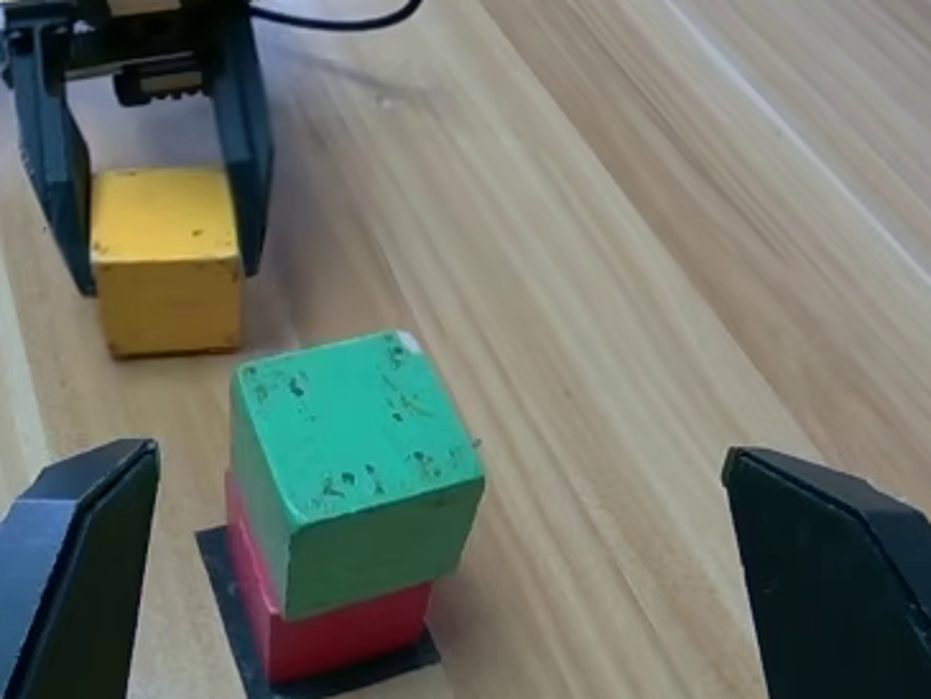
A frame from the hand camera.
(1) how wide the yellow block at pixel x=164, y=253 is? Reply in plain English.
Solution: I'd estimate 3.9 centimetres.
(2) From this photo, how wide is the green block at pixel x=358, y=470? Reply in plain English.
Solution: 4.8 centimetres wide.
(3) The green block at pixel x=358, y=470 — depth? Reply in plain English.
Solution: Maybe 19.5 centimetres.
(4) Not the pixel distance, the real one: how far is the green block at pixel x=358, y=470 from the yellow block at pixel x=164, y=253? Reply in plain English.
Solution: I'd say 11.3 centimetres.
